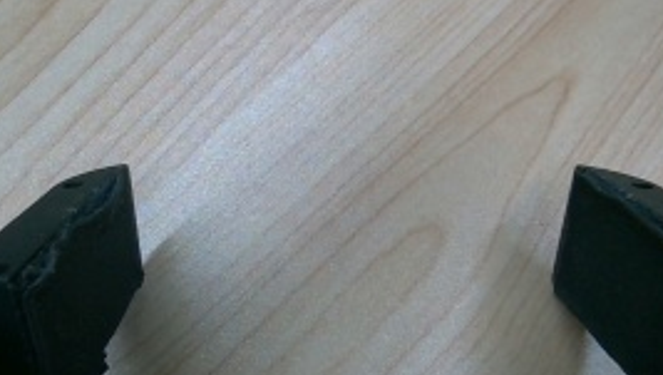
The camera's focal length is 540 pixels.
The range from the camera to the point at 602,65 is 4.9 inches.
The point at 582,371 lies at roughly 3.7 inches from the camera.
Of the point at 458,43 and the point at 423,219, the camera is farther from the point at 458,43.
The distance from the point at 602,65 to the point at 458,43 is 1.3 inches.
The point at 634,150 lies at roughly 4.5 inches from the camera.
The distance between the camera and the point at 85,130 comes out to 4.4 inches.
